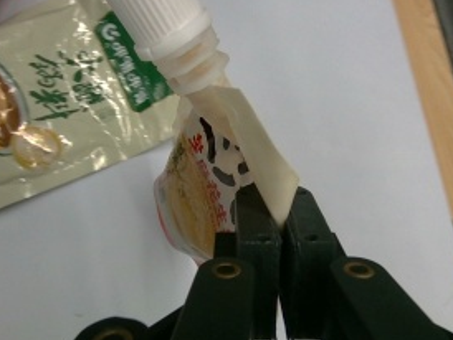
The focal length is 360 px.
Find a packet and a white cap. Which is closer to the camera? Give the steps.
Packet: pixel (33, 103), depth: about 23.5 cm
White cap: pixel (166, 18), depth: about 8.6 cm
Depths: 8.6 < 23.5
Answer: white cap
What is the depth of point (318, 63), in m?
0.335
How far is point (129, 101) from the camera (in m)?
0.264
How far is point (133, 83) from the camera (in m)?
0.263
